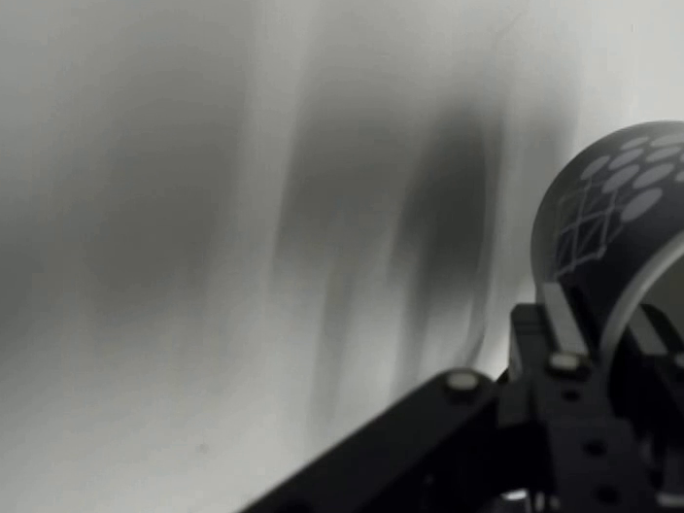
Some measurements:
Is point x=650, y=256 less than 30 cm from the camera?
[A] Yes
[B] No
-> A
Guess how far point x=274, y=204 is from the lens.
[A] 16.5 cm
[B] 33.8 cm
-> A
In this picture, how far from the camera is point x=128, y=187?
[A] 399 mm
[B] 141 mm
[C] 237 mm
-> B
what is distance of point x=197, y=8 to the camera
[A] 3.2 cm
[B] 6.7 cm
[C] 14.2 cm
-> C
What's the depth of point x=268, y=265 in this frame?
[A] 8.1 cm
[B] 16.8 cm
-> B
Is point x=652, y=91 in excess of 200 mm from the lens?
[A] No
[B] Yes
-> B
